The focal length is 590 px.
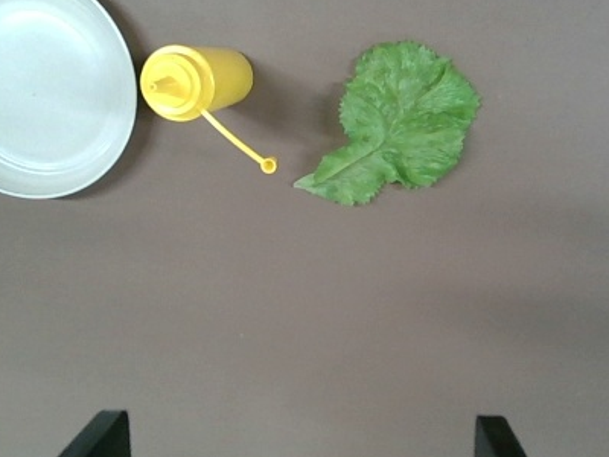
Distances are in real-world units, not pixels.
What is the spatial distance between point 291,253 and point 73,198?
209 millimetres

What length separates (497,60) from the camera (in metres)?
0.48

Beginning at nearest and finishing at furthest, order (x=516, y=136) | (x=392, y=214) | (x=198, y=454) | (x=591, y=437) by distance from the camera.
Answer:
(x=516, y=136)
(x=392, y=214)
(x=591, y=437)
(x=198, y=454)

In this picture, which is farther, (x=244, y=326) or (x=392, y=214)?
(x=244, y=326)

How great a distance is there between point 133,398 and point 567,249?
0.45 meters

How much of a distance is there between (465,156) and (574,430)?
305 millimetres

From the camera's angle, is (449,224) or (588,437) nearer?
(449,224)

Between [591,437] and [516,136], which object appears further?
[591,437]

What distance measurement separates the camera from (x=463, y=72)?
19.16 inches

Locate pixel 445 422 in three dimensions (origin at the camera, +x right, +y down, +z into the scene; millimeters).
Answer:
(143, 196, 590)

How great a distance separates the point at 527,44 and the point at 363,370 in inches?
13.29

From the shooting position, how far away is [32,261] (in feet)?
1.92

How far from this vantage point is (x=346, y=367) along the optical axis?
583 millimetres

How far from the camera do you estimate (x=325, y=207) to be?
537 mm

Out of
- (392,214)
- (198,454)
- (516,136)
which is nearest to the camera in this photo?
(516,136)

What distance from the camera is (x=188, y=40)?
19.90 inches

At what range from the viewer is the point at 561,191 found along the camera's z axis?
507 mm

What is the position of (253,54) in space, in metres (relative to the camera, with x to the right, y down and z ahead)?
(-0.043, -0.149, 0.503)

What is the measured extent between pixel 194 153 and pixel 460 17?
0.847 ft

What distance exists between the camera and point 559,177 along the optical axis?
50.3cm

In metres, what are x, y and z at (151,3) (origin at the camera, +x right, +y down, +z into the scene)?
(-0.128, -0.189, 0.500)

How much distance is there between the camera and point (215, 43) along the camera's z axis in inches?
19.83

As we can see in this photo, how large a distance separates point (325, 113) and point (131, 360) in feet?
1.04
